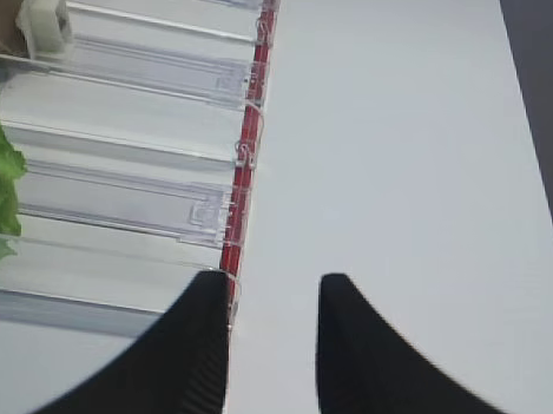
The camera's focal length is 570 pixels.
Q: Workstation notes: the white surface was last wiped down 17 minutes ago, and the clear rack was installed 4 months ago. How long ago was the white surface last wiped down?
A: 17 minutes ago
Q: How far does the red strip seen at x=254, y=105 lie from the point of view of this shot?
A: about 38.3 cm
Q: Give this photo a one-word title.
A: Gripper
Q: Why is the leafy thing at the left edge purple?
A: It isn't purple; the leafy thing at the left edge is green.
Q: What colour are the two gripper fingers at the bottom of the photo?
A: The gripper fingers are black.
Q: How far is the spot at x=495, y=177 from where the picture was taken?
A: about 38.8 cm
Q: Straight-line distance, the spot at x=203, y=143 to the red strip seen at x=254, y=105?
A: about 4.6 cm
